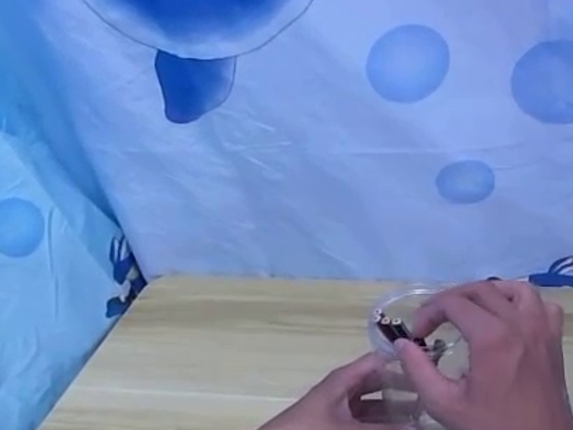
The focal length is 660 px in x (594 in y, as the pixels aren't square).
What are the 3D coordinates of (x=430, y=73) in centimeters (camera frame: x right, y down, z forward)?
(12.5, -13.8, 57.2)

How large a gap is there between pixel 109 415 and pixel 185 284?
201mm

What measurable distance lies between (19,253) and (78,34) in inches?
8.97

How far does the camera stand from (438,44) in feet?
1.825

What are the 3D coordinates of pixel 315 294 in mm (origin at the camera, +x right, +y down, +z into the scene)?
(33, 99, 747)

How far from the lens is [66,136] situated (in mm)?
795

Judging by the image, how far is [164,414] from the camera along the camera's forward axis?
0.651 m

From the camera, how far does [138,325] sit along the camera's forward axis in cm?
77.8

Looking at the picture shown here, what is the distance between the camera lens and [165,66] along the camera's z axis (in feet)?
2.127

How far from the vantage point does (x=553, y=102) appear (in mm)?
552

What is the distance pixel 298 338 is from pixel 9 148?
0.331 meters

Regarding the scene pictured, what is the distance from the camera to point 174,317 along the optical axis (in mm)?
771

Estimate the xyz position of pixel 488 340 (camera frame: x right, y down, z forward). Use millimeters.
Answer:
(113, 78, 355)

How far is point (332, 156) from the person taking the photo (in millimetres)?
653

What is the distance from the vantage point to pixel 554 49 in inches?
20.74
